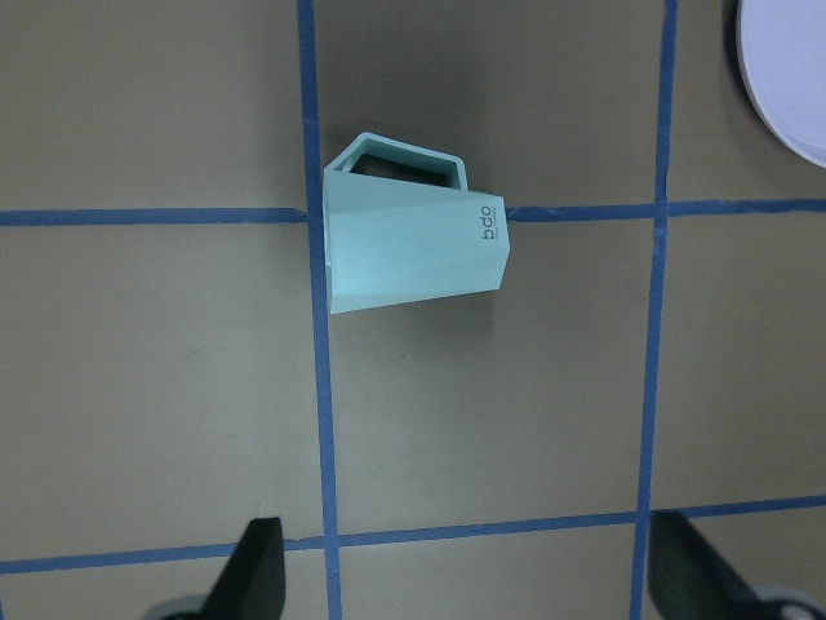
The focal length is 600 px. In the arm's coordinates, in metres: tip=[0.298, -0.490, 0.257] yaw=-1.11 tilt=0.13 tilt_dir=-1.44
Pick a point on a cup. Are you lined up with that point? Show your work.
Cup: at (413, 247)
Where the gripper would land: (388, 337)
Offset right in the picture ≈ 0.010 m
Offset up in the picture ≈ 0.065 m
Picture right, in the arm's axes = (cos(yaw), sin(yaw)) = (cos(-1.11), sin(-1.11)) = (0.445, -0.896)
Picture up, in the arm's axes = (-sin(yaw), cos(yaw)) = (0.896, 0.445)
Move = offset right × picture right + offset up × picture up = 0.010 × (0.445, -0.896) + 0.065 × (0.896, 0.445) = (0.063, 0.020) m
Goal = tip + move = (0.298, -0.490) + (0.063, 0.020) = (0.361, -0.470) m
Distance to move = √(0.063² + 0.020²) = 0.066 m
Lined up (within 0.02 m)? 0.066 ≥ 0.02, so no
